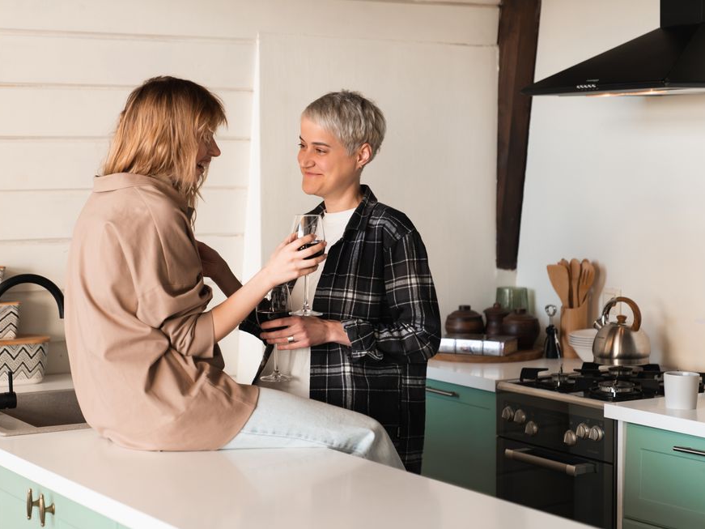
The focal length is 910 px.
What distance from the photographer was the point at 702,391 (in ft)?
9.28

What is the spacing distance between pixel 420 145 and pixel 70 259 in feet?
7.27

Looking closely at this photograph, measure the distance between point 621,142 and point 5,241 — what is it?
2267 mm

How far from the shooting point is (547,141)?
3785 mm

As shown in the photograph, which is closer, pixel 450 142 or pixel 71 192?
pixel 71 192

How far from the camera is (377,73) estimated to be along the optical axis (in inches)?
140

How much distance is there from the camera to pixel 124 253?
1630 mm

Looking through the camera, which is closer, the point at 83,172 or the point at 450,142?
the point at 83,172

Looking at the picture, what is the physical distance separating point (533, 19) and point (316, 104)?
71.5 inches

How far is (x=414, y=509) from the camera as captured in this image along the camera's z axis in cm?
141

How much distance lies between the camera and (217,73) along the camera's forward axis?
324 centimetres

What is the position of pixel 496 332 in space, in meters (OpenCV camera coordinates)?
(0.58, 0.27, 3.66)

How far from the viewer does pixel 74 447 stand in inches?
71.0

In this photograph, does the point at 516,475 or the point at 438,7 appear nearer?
the point at 516,475

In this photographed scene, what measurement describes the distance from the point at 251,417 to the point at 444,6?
7.87 feet

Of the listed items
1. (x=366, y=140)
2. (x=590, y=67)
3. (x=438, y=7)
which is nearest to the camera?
(x=366, y=140)

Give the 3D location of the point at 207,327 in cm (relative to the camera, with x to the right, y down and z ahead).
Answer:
(-27, 12, 171)

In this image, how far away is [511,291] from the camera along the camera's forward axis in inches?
152

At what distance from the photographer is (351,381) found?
7.27 ft

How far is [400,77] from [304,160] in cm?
145

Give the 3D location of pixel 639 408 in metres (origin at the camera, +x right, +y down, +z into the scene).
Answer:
(0.81, 0.40, 2.56)

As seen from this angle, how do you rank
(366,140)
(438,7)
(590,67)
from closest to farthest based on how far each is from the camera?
(366,140), (590,67), (438,7)

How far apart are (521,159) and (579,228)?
40cm
